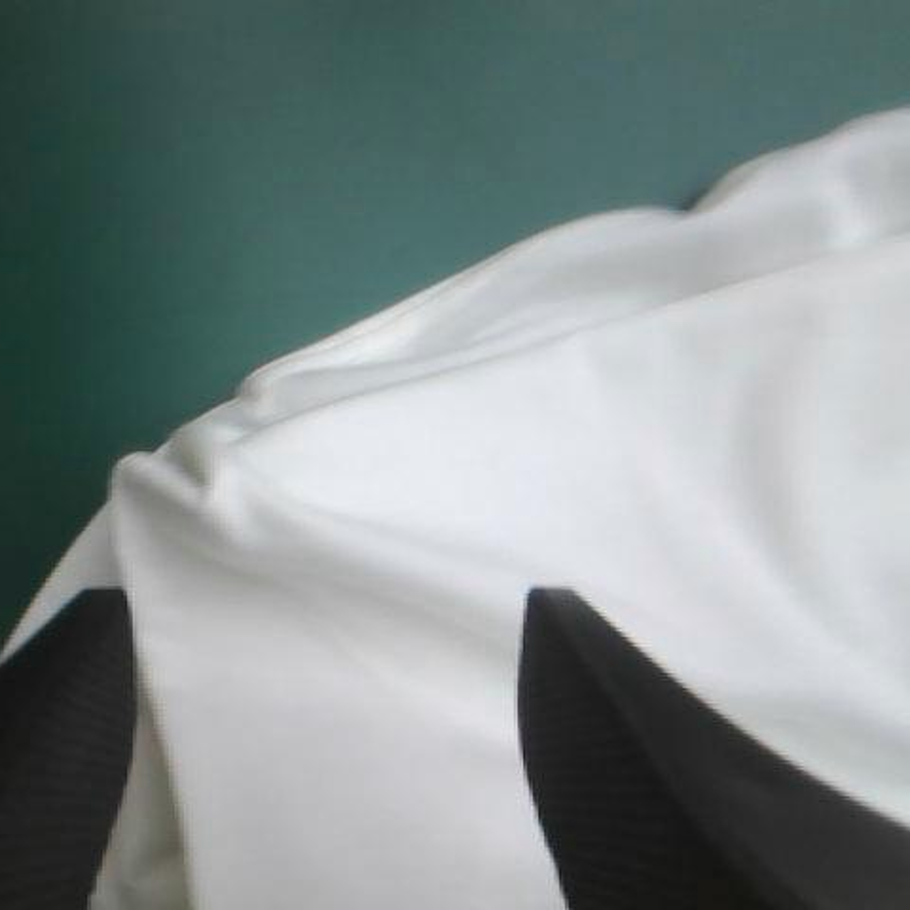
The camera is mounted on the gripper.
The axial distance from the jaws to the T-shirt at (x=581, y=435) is 11.5 centimeters.
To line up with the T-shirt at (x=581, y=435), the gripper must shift right.
